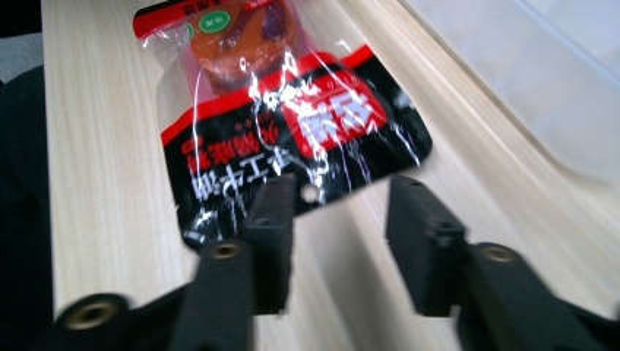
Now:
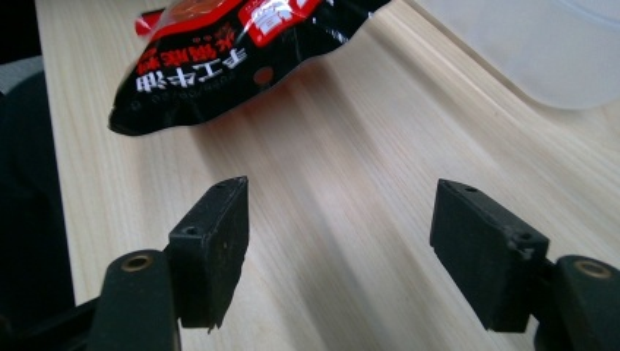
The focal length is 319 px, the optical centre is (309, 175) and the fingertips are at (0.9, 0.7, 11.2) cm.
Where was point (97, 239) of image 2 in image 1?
[85, 268]
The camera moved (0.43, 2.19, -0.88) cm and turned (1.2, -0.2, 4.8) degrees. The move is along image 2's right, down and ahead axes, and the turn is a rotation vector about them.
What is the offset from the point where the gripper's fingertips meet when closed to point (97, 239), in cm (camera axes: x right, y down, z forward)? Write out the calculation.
Same point in image 1: (85, 268)
Lens distortion: small
Without the rotation = (85, 268) rotated by (-1.2, 0.2, -4.8) degrees = (94, 294)
Parallax in y = 294 - 239 = 55 px
Pixels from centre = 294 - 175 = 119 px
Depth = (focal length · move down - pixels from centre · move ahead) / parallax = (319 · 2.19 - 119 · (-0.88)) / 55 = (698.61 - (-104.72)) / 55 = 803.33 / 55 = 14.6 cm
Right of the camera = (x - centre x) · depth / focal length = (97 - 309) · 14.6 / 319 = -9.7 cm
Down from the camera = (y - centre y) · depth / focal length = (239 - 175) · 14.6 / 319 = 2.9 cm
From the fingertips = (right, down, depth) - fingertips = (-9.7, 2.9, 14.6) - (0.9, 0.7, 11.2) = (-10.6, 2.2, 3.4) cm
Between the fingers? no
